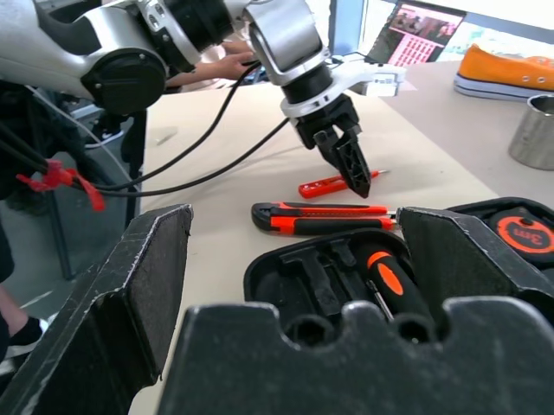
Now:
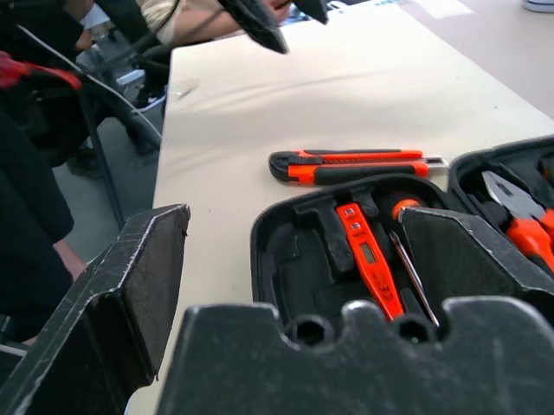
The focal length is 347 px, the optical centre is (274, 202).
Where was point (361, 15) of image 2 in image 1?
hidden
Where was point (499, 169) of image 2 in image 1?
hidden
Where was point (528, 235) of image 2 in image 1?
hidden
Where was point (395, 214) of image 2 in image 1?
[370, 264]
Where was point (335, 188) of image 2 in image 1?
[317, 240]
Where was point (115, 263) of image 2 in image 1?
on the gripper
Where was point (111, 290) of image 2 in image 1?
on the gripper
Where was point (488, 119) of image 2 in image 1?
[437, 182]
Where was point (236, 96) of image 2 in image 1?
[214, 147]
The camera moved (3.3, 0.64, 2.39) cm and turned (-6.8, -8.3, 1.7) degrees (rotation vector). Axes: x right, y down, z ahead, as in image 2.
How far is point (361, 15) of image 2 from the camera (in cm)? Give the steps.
Same point in image 1: hidden, so can't triangulate
Depth by eye ≈ 60.2 cm
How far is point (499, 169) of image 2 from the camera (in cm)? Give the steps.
Same point in image 1: hidden, so can't triangulate
Depth by eye ≈ 26.1 cm
